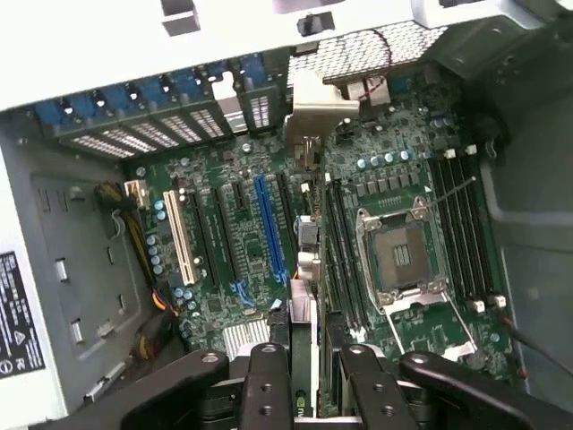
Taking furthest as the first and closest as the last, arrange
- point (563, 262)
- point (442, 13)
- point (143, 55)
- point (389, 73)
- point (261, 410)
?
point (389, 73) → point (563, 262) → point (442, 13) → point (143, 55) → point (261, 410)

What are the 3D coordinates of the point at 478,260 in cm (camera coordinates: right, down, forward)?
(18.3, 3.9, 33.3)

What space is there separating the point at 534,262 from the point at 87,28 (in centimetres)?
45.2

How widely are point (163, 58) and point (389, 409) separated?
0.178m

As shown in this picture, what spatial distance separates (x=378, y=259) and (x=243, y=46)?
0.224 m

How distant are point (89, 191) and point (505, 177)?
13.40 inches

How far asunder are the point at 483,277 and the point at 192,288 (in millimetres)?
273

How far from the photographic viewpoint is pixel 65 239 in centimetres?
21.8

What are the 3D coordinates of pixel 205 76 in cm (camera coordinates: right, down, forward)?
(-4.9, -8.8, 21.6)

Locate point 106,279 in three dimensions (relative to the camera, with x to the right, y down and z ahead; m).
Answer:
(-0.131, 0.044, 0.257)

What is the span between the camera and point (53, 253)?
0.204 meters

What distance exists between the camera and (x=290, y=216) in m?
0.319

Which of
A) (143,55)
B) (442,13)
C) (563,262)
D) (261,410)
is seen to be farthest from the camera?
(563,262)

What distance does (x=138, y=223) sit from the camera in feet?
1.036

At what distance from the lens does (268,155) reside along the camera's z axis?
1.069 feet

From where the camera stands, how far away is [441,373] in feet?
0.304

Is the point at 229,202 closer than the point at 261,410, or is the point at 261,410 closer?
the point at 261,410

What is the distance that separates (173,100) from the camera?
0.710 feet

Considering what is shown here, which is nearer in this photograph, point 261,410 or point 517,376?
point 261,410

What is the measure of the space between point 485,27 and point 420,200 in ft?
0.497

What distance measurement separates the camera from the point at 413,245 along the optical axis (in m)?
0.329

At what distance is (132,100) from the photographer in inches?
8.30
